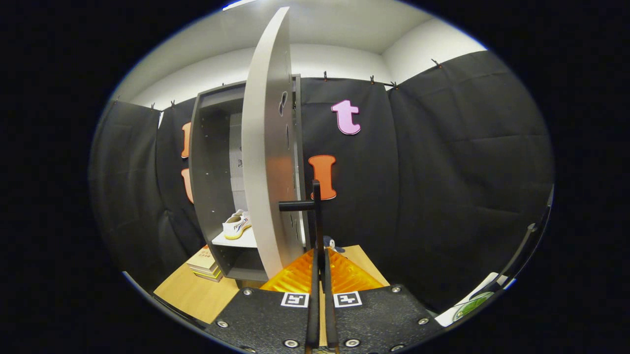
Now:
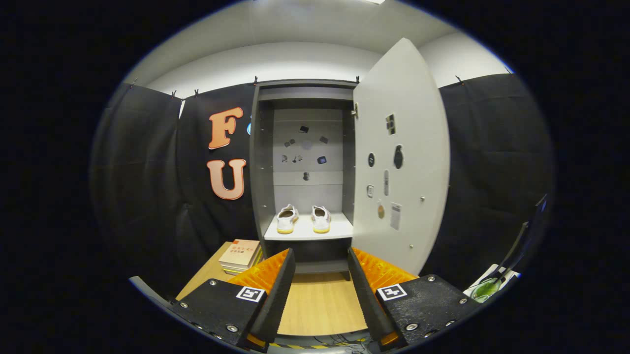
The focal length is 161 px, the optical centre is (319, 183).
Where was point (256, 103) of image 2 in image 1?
[196, 110]
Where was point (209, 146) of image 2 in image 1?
[182, 155]
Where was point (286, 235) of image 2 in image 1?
[232, 241]
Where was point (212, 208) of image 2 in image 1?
[190, 214]
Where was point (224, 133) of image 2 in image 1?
hidden
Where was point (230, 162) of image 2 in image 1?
hidden
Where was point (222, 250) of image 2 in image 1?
[194, 254]
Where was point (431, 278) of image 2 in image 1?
on the gripper
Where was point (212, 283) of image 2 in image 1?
on the gripper
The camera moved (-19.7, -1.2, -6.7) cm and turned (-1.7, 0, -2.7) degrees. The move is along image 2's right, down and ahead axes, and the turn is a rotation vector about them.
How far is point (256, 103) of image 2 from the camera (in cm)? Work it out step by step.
Match in image 1: (196, 110)
Lens distortion: too large to triangulate
Depth by eye ≈ 42.2 cm
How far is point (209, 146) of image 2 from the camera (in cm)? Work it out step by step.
Match in image 1: (182, 155)
Lens distortion: too large to triangulate
Depth by eye ≈ 81.4 cm
